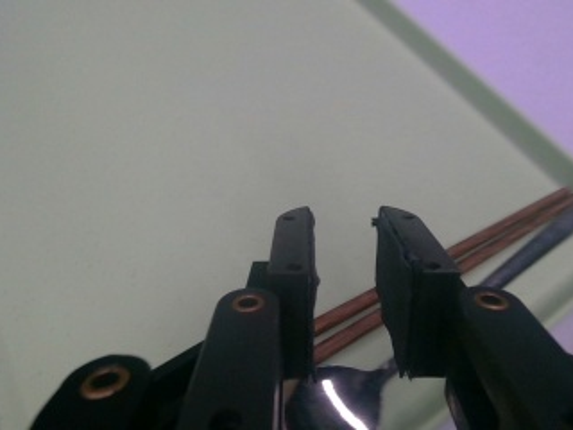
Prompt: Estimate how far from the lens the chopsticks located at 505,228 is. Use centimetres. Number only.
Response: 17.1

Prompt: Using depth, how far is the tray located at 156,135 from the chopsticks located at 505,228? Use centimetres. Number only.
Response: 17.3

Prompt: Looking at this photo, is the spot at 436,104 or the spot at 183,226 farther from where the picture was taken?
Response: spot at 436,104

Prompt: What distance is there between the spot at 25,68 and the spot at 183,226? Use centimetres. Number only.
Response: 13.7

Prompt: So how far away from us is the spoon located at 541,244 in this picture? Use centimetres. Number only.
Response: 17.0

